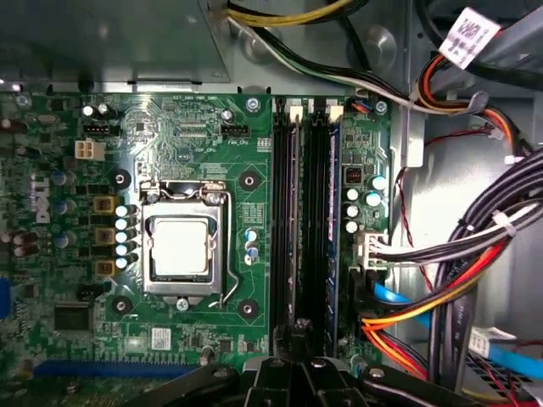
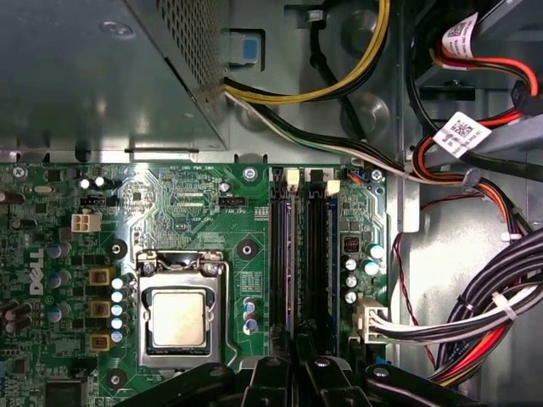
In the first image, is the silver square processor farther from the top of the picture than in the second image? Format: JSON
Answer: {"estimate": "no"}
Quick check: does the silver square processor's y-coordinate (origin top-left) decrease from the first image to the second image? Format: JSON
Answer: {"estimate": "no"}
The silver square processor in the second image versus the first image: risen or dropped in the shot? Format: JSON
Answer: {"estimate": "dropped"}
